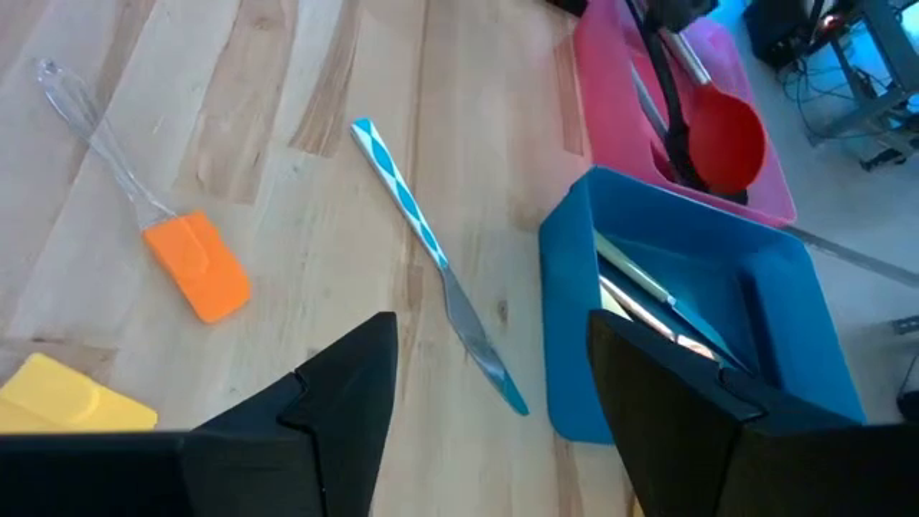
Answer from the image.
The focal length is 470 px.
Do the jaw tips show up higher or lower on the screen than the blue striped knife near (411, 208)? Lower
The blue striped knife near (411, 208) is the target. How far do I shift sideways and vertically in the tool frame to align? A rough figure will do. Left 4 cm, down 3 cm
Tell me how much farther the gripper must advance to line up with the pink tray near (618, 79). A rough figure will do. Approximately 36 cm
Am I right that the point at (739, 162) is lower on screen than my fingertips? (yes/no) No
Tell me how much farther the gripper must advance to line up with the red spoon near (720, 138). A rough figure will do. Approximately 38 cm
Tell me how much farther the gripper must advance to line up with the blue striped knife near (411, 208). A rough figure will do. Approximately 22 cm
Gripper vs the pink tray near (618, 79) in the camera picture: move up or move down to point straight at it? Up
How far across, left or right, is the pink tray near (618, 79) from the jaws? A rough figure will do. Right 13 cm
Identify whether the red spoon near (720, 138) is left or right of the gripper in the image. Right
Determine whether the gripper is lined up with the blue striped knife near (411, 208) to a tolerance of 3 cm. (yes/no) No
